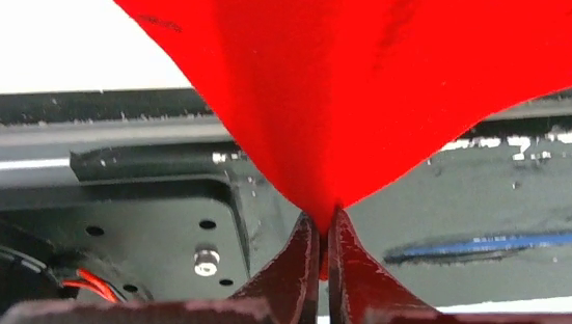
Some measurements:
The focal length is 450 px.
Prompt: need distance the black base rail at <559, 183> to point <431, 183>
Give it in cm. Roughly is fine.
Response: about 5 centimetres

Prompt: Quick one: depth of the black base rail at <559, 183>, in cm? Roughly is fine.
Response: about 17 centimetres

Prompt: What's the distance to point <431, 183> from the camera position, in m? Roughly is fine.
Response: about 0.16 metres

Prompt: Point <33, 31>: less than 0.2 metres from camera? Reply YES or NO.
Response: YES

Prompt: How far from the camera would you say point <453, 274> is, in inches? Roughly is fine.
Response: about 8 inches

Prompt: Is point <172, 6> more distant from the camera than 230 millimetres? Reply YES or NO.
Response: NO

